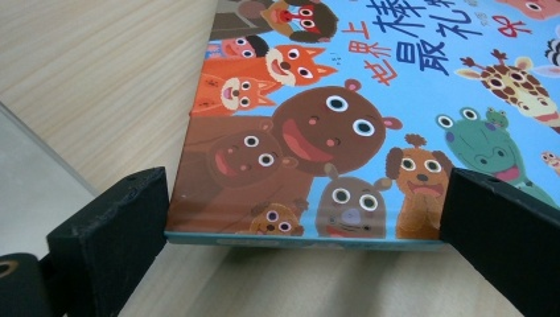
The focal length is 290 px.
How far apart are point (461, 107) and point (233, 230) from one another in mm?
110

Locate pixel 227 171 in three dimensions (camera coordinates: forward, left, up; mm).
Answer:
(96, 18, -4)

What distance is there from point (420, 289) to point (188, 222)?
101 millimetres

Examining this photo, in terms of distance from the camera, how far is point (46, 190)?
0.13m

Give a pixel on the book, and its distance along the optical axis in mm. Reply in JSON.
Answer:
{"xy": [369, 112], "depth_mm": 117}

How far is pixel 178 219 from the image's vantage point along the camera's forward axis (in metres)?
0.09

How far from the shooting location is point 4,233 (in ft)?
0.40

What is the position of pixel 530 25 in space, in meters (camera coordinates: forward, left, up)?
(0.175, -0.154, 0.082)

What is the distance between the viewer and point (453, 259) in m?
0.13

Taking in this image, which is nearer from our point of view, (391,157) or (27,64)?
(391,157)

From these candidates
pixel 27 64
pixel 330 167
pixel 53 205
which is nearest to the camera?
pixel 330 167

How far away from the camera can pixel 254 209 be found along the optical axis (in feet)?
0.30

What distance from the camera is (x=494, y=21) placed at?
0.17 metres

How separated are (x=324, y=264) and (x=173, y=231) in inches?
2.70

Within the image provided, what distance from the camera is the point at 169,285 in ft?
0.38

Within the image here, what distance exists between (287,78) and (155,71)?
0.10 meters

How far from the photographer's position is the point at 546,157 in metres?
0.11
